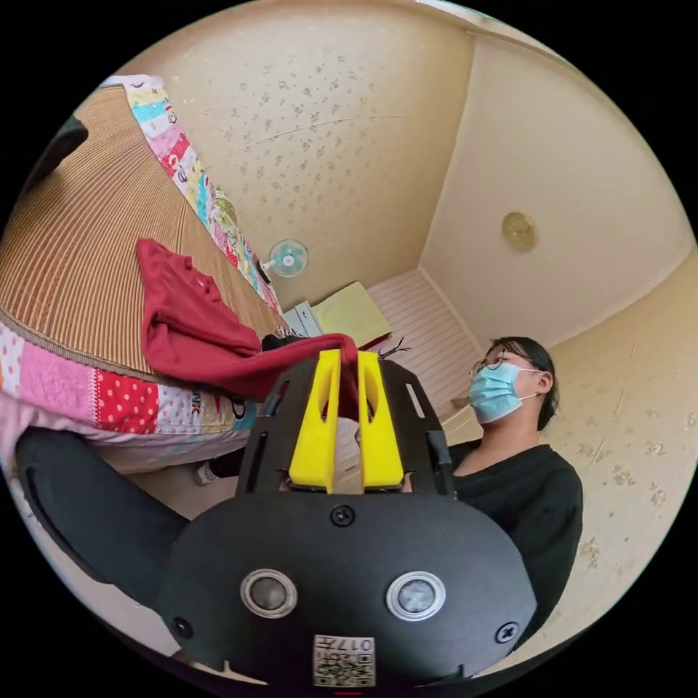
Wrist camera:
From the viewpoint of this photo, pixel x=406, y=329 is 10.4 ft away.
From the viewpoint of this photo, pixel x=467, y=348 is 9.8 ft away.
From the viewpoint of this photo, pixel x=339, y=301 is 10.1 ft away.
From the viewpoint of this photo, pixel x=474, y=337 is 9.5 ft away.
From the viewpoint of this photo, pixel x=358, y=277 is 10.0 ft away.
